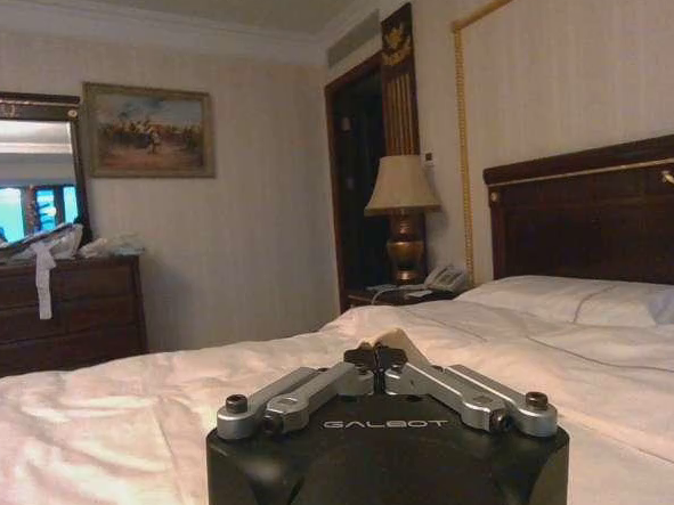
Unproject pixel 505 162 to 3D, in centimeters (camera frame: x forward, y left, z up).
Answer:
(219.7, -83.3, 44.5)

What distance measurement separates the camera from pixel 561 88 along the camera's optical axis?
1.891 metres

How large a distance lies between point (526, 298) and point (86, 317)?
2.313 m

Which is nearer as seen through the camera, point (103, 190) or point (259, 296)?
point (103, 190)

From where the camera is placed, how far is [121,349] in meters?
2.636

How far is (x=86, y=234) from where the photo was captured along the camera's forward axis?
2.932m

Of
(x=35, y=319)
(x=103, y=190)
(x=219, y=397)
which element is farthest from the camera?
(x=103, y=190)

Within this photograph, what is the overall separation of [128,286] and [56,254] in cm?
41.1

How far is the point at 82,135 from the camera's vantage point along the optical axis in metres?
2.957

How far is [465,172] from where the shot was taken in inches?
95.92

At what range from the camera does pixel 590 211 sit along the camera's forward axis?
1786 millimetres

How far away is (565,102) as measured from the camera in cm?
188.6

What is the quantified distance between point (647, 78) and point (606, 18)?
305mm

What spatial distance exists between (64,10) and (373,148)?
2285mm

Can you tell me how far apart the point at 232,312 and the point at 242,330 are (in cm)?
16.2

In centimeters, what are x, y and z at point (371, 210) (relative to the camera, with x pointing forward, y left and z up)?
(252.6, -19.1, 23.7)

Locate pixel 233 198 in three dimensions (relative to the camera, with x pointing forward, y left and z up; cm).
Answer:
(345.7, 79.5, 41.0)

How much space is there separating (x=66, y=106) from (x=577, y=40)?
2910 millimetres

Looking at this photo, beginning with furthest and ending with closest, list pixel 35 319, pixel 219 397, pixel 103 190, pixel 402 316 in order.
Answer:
1. pixel 103 190
2. pixel 35 319
3. pixel 402 316
4. pixel 219 397

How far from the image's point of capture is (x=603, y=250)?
175.0 centimetres

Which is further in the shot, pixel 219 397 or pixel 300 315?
pixel 300 315

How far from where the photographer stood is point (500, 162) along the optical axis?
2226 mm
